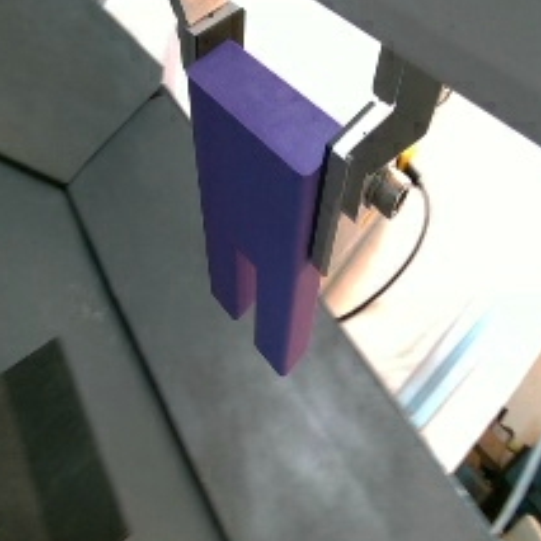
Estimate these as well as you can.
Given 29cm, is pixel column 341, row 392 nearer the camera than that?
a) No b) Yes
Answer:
a)
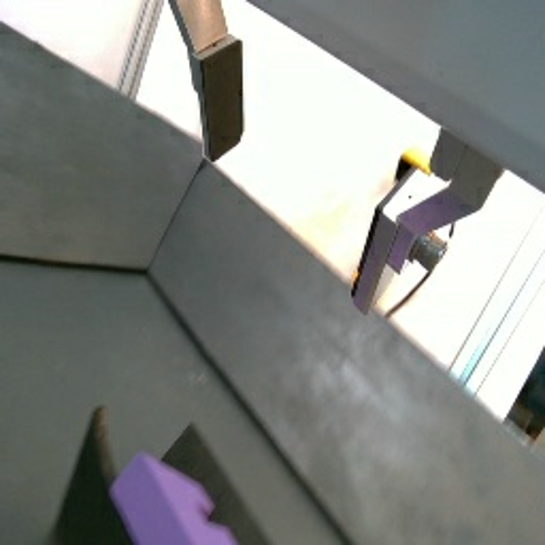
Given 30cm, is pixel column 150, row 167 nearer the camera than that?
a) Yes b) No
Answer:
b)
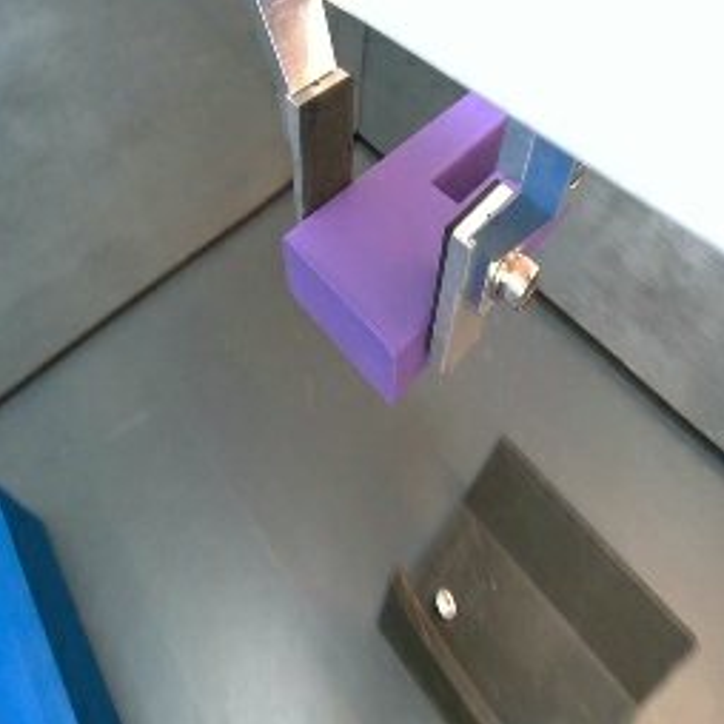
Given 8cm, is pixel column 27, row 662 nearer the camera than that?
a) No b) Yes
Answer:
a)
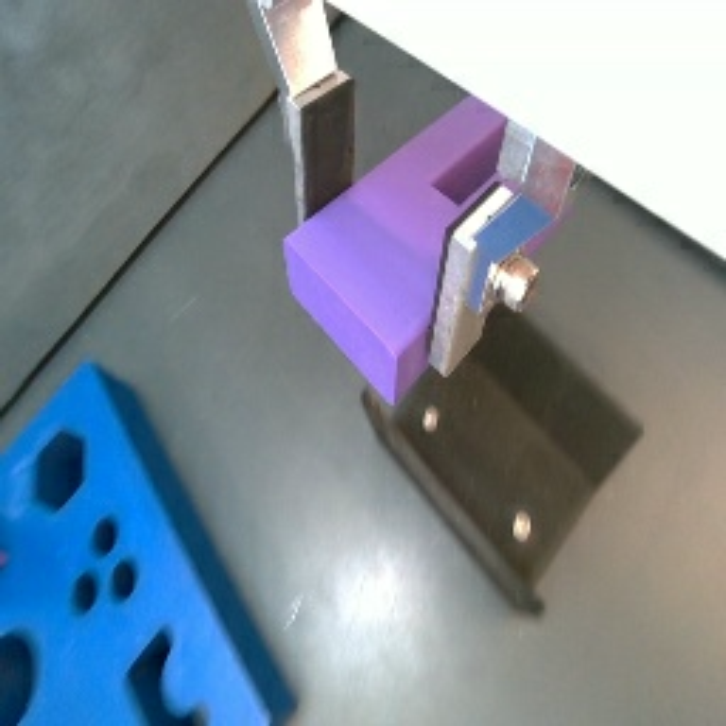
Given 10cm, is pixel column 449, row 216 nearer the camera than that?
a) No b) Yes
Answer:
a)
